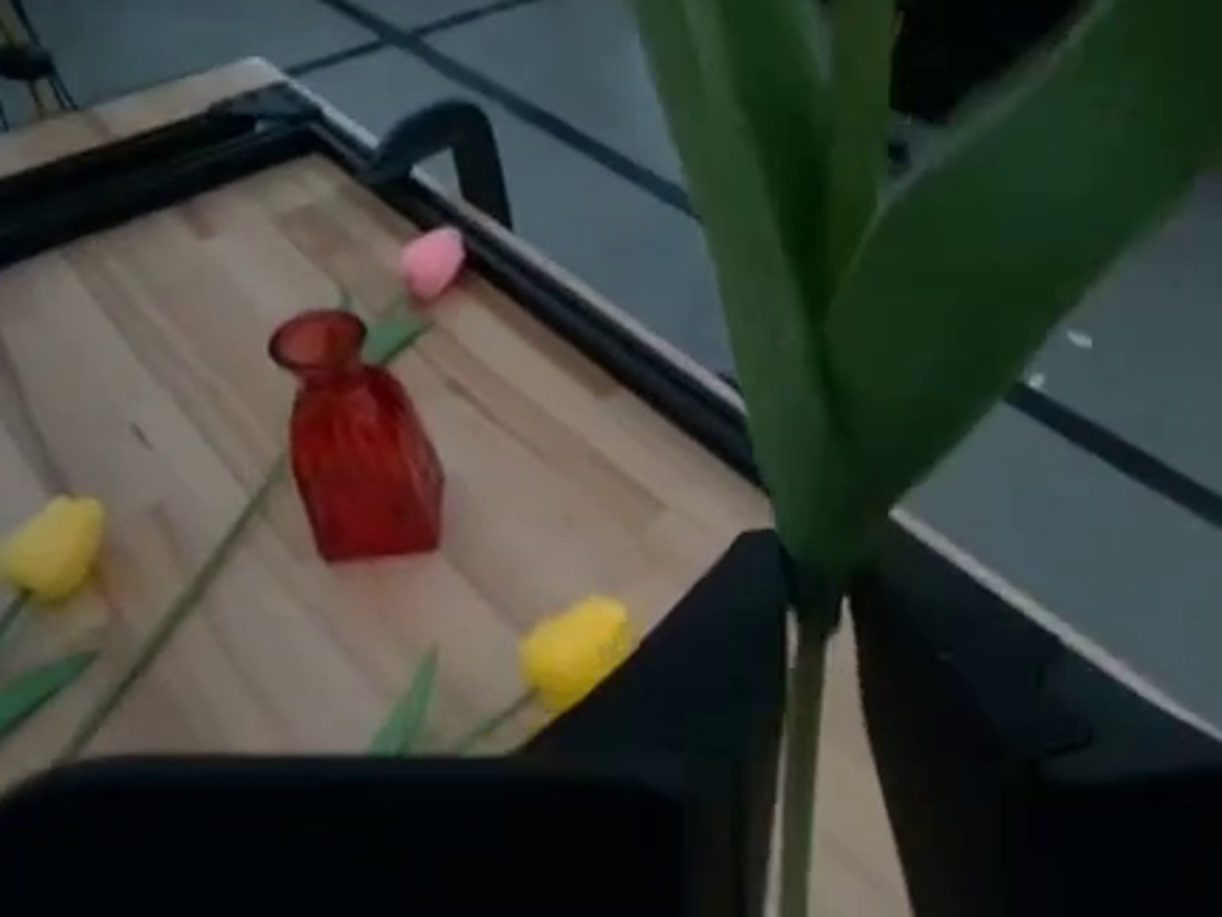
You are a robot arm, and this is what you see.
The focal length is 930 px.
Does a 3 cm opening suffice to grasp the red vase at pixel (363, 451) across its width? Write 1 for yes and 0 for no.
0
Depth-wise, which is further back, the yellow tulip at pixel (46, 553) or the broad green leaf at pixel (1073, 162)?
yellow tulip
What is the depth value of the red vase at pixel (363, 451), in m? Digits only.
0.383
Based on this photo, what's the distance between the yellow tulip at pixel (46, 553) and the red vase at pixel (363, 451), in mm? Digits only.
141
